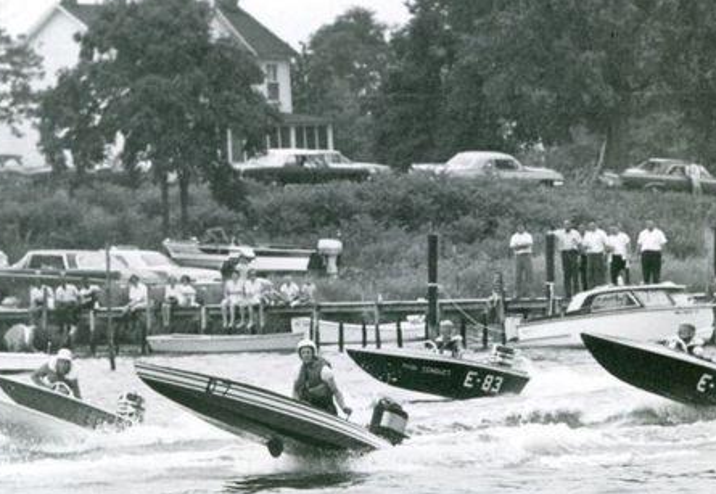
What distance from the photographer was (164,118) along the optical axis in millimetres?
60801

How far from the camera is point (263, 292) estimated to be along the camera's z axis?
4951cm

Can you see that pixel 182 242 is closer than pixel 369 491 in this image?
No

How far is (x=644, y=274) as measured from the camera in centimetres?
4795

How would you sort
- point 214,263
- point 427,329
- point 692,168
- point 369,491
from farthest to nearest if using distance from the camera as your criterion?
1. point 692,168
2. point 214,263
3. point 427,329
4. point 369,491

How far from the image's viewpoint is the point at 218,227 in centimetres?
6338

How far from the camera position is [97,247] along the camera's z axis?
62806mm

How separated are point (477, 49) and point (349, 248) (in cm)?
1766

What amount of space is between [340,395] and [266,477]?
157 centimetres

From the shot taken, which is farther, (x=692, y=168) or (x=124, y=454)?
(x=692, y=168)

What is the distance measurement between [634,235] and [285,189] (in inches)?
467

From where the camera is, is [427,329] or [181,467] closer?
[181,467]

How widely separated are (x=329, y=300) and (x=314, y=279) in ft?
8.11

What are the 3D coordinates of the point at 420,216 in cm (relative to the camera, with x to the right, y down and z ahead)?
(201, -98, 6499)

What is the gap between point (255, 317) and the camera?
48388 millimetres

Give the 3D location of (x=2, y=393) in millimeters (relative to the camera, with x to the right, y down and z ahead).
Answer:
(-5282, 2175, 30187)

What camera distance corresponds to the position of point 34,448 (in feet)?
99.8

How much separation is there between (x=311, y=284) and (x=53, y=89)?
14.2m

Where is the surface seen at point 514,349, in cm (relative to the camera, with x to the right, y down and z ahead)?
(279, 184, 3623)

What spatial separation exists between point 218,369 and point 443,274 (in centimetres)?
1230

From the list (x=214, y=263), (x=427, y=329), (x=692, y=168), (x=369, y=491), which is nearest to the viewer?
(x=369, y=491)

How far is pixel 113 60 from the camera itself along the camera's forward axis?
200ft

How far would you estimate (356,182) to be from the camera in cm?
6938
